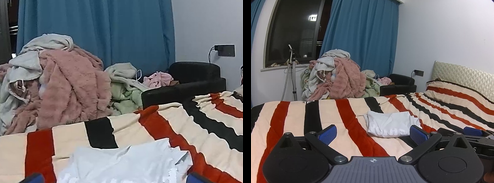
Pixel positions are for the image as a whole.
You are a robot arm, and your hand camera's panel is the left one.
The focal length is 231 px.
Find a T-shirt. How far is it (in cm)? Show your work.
Position in the image: (124, 173)
Edges: (56, 177), (192, 163)
Span in the image = √((192 − 56)² + (177 − 163)²) = 137 px
Real span ≈ 30.4 cm
Depth = focal length × real span / span in the image = 231 × 30.4 / 137 = 51.3 cm
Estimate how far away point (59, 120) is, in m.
1.221
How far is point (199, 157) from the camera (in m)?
0.556
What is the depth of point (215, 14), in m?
1.512
